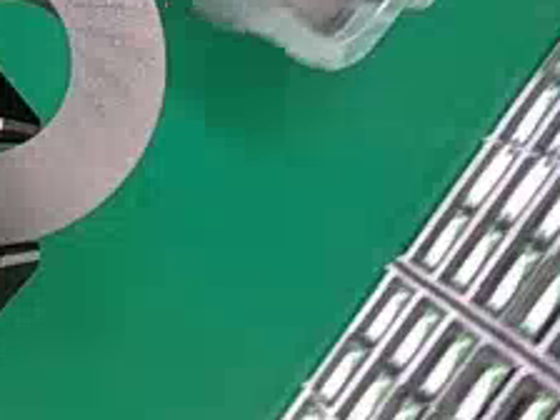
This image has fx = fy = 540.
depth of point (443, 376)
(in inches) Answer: The camera is separated from point (443, 376) by 19.7 in.
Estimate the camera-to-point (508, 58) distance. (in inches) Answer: Measured from the camera, point (508, 58) is 22.4 in away.
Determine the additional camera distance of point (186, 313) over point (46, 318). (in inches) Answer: The depth of point (186, 313) exceeds that of point (46, 318) by 2.6 in.
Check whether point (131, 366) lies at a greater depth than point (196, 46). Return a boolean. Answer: true
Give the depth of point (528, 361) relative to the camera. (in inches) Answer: Measured from the camera, point (528, 361) is 18.1 in away.
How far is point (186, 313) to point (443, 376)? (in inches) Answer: The estimated distance from point (443, 376) to point (186, 313) is 9.4 in.
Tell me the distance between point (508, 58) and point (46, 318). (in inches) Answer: The vector from point (508, 58) to point (46, 318) has a length of 20.1 in.
